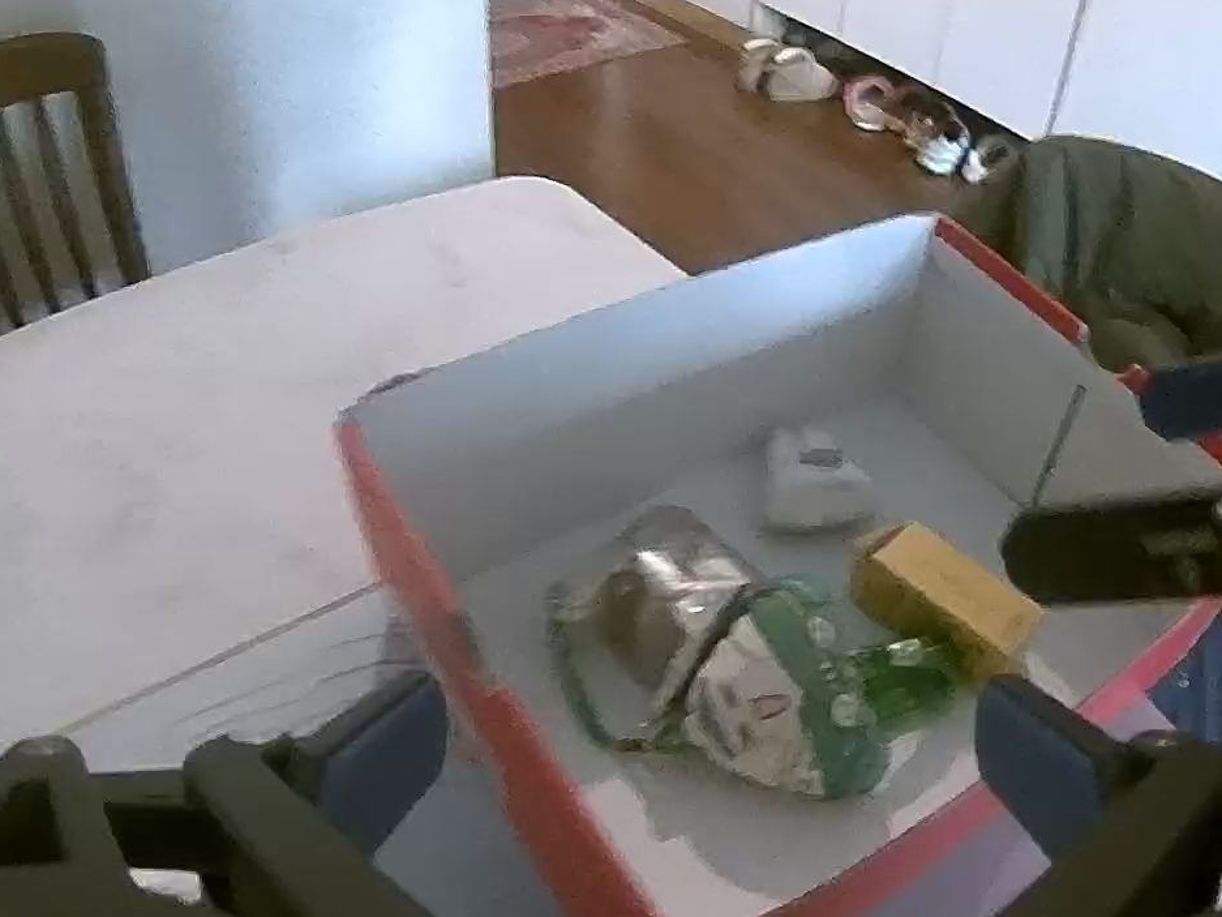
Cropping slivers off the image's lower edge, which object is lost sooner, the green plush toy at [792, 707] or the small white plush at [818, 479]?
The green plush toy.

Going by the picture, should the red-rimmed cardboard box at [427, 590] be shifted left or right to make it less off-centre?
Right.

